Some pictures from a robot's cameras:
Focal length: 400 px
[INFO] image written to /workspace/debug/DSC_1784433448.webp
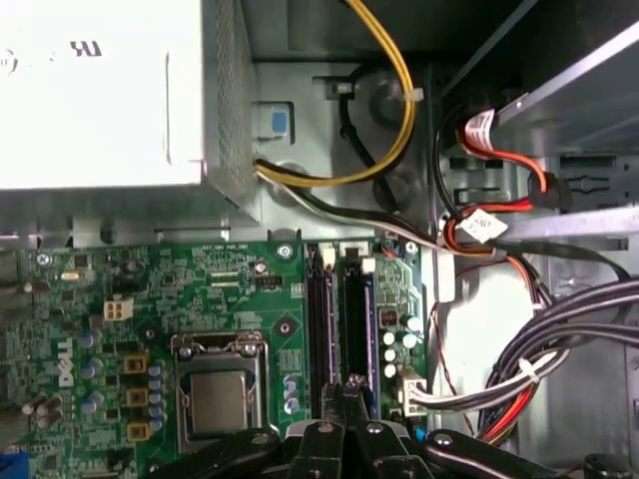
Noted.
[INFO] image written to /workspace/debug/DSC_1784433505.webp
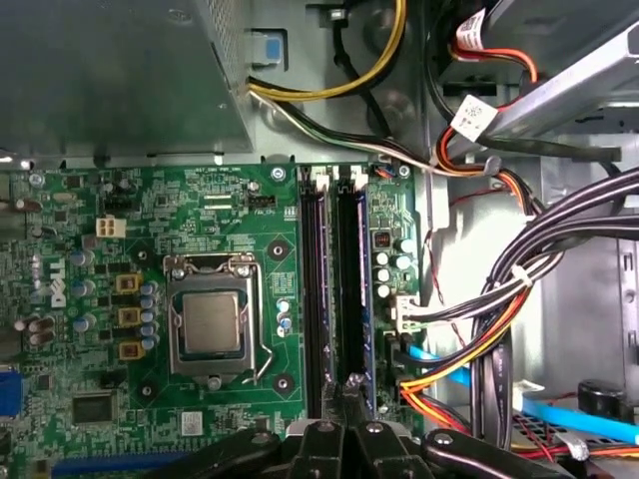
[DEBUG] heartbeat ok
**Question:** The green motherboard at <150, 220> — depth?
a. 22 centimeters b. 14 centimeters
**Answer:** a.

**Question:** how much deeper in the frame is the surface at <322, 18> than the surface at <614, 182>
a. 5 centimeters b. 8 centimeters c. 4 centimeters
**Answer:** b.

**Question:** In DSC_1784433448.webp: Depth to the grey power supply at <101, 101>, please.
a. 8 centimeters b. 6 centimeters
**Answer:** a.

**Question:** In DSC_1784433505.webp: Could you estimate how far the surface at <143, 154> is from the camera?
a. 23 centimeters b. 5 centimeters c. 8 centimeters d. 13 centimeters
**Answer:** a.

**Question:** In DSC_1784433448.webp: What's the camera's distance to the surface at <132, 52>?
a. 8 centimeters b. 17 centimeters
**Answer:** a.

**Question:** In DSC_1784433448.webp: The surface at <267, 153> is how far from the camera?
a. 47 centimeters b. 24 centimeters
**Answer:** b.

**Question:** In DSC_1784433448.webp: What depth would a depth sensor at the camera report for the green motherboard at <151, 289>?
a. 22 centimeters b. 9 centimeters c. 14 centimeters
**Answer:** a.

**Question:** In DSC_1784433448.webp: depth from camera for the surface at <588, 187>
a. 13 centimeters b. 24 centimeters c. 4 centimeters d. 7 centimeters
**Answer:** b.

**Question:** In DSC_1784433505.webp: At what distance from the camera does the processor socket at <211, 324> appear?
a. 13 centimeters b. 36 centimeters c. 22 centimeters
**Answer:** c.

